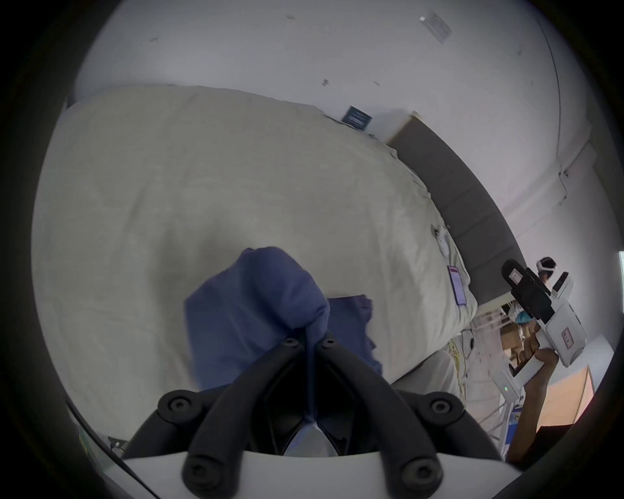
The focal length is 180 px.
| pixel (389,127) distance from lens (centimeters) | 104.1 |
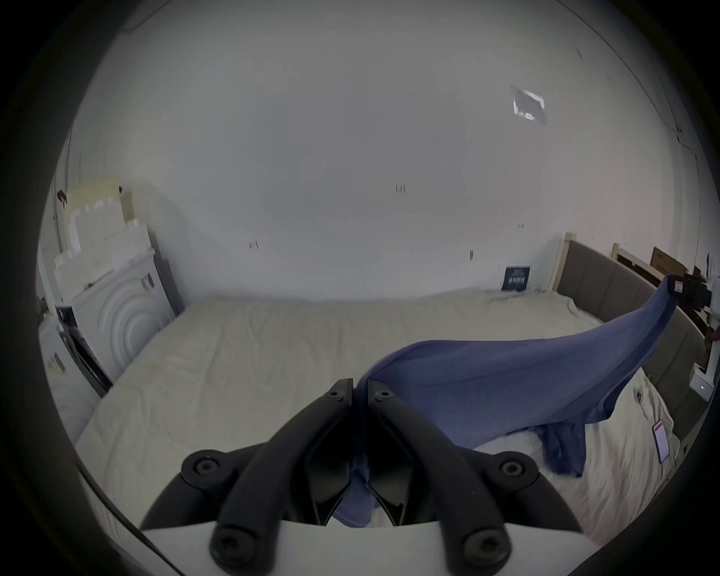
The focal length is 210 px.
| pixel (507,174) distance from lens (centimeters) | 70.2 |
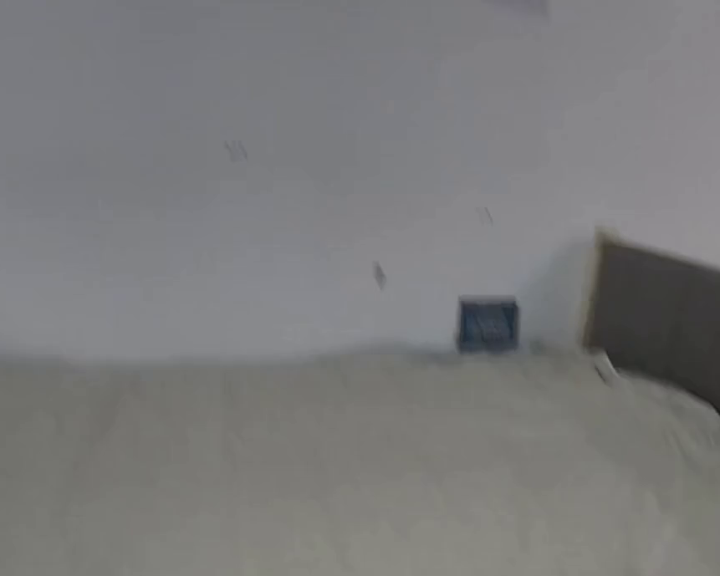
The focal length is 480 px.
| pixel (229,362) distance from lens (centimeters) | 109.1 |
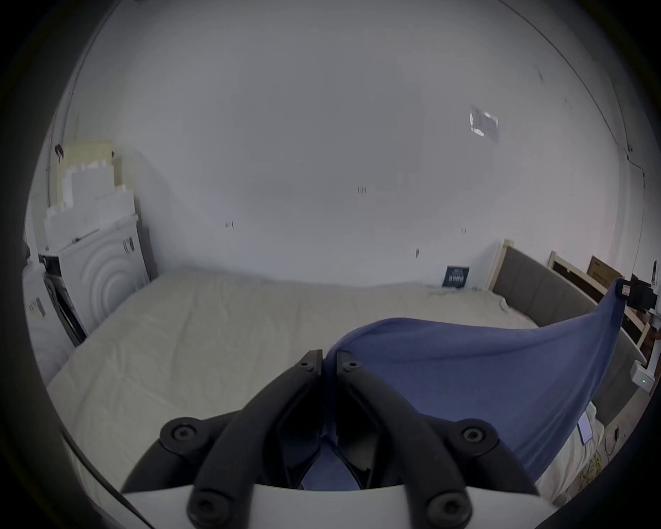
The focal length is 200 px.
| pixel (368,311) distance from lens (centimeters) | 80.7 |
